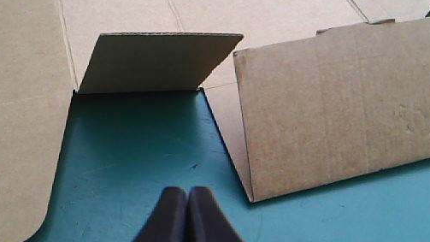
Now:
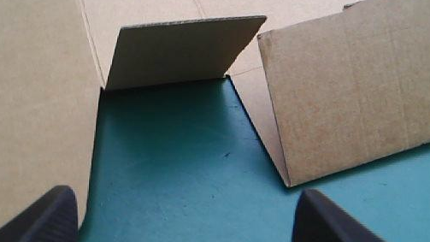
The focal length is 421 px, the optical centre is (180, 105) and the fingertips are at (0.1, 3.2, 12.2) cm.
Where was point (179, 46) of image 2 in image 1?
[156, 57]
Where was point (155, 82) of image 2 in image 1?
[129, 89]
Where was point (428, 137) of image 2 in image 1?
[387, 163]
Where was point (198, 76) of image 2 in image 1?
[172, 87]
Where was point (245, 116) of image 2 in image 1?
[216, 130]
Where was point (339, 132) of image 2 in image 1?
[304, 152]
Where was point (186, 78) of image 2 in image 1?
[160, 87]
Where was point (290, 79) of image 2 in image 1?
[261, 98]
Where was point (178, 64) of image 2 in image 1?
[154, 73]
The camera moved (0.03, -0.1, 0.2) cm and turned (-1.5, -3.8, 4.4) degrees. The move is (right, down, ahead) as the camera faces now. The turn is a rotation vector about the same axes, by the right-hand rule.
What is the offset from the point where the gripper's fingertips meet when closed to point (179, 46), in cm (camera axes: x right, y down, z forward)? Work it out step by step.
Match in image 1: (156, 57)
Lens distortion: small
Without the rotation = (156, 57) rotated by (1.5, 3.8, -4.4) degrees = (180, 47)
Shift in x = 180 − 179 = 1 px, too small to triangulate
Depth ≈ 26.1 cm
Right of the camera = (x − centre x) × depth / focal length = (179 − 180) × 26.1 / 421 = -0.1 cm
Down from the camera = (y − centre y) × depth / focal length = (46 − 105) × 26.1 / 421 = -3.7 cm
Offset = (right, down, depth) − fingertips = (-0.1, -3.7, 26.1) − (0.1, 3.2, 12.2) = (-0.2, -6.9, 13.9) cm
Between the fingers? no
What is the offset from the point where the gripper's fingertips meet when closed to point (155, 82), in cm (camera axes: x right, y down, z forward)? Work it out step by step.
Match in image 1: (129, 89)
Lens distortion: small
Without the rotation = (129, 89) rotated by (1.5, 3.8, -4.4) degrees = (156, 81)
Shift in x = 156 − 155 = 1 px, too small to triangulate
Depth ≈ 31.8 cm
Right of the camera = (x − centre x) × depth / focal length = (155 − 180) × 31.8 / 421 = -1.9 cm
Down from the camera = (y − centre y) × depth / focal length = (82 − 105) × 31.8 / 421 = -1.7 cm
Offset = (right, down, depth) − fingertips = (-1.9, -1.7, 31.8) − (0.1, 3.2, 12.2) = (-2.0, -4.9, 19.6) cm
Between the fingers? no
